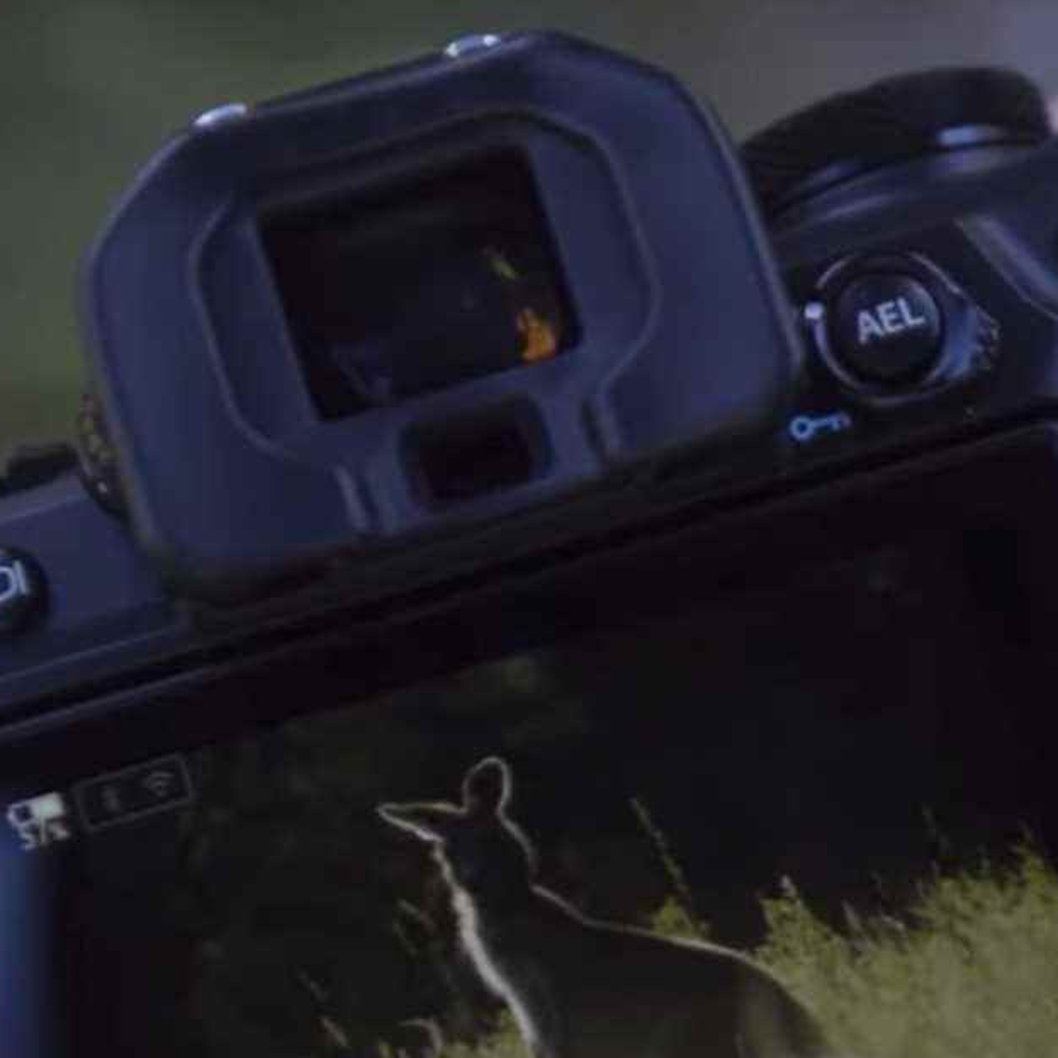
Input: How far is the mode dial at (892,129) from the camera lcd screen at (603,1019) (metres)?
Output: 0.060 metres
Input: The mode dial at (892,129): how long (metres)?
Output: 0.019 metres
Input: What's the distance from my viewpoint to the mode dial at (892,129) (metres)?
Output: 0.275 metres
